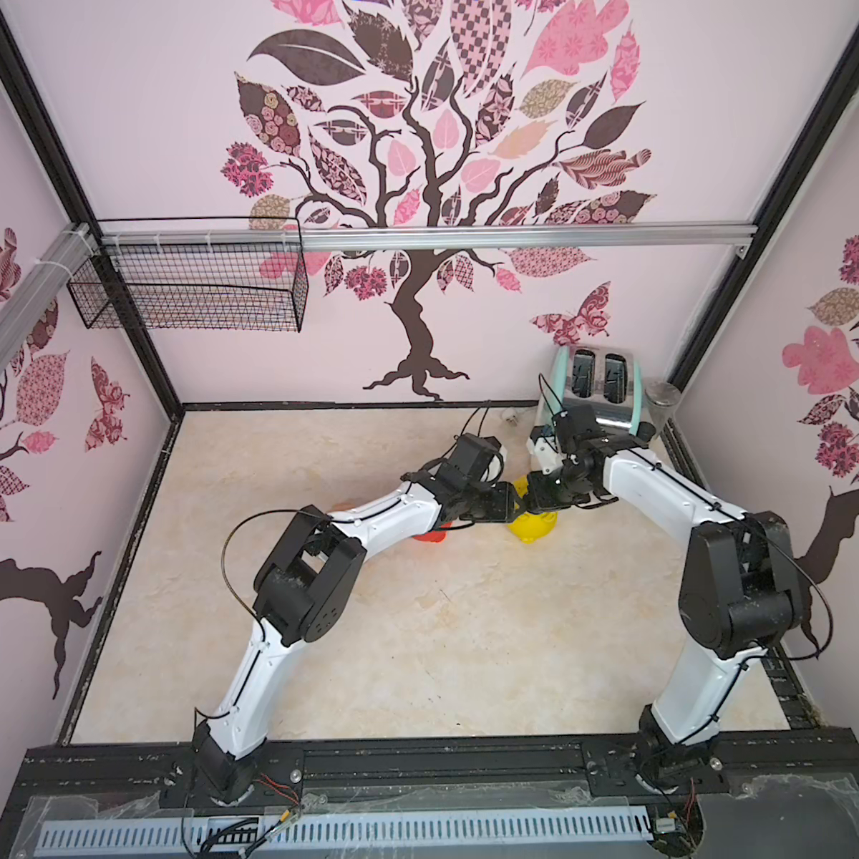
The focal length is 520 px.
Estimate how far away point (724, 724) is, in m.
0.80
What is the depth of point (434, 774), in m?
0.76
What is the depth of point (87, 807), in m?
0.72
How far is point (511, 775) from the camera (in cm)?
76.2
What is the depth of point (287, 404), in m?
1.27
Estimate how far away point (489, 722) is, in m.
0.80
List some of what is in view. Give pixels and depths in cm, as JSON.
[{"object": "white slotted cable duct", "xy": [593, 827], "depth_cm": 71.4}, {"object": "black base frame", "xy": [824, 798], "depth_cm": 73.5}, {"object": "black wire basket", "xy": [110, 286], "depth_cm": 99.2}, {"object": "glass jar behind toaster", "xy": [658, 400], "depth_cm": 104.4}]
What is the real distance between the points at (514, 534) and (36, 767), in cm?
84.9
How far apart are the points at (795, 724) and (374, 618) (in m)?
0.69
